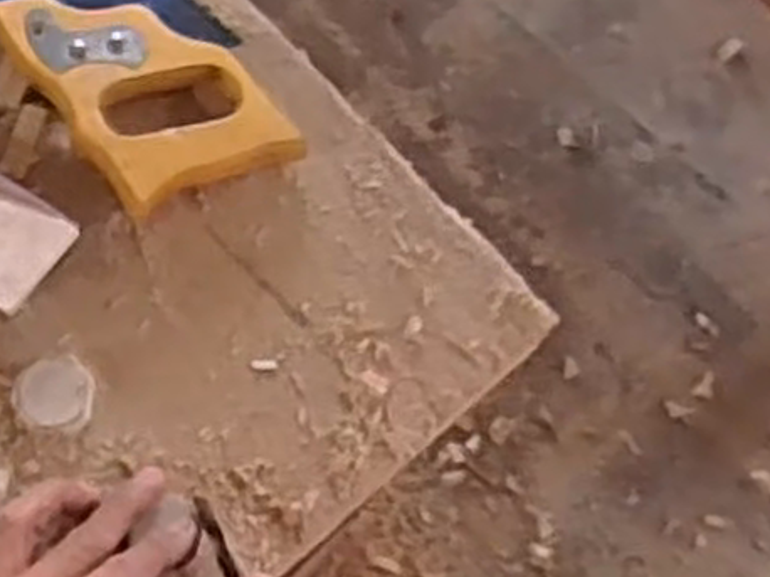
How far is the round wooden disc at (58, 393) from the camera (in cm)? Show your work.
Edges: (10, 394), (96, 394)
Physical span ≈ 3.9 cm
Apparent span = 96 − 10 = 86 px
Focal length ≈ 1220 px
Distance = focal length × physical span ÷ apparent span = 1220 × 3.9 ÷ 86 = 55.3 cm
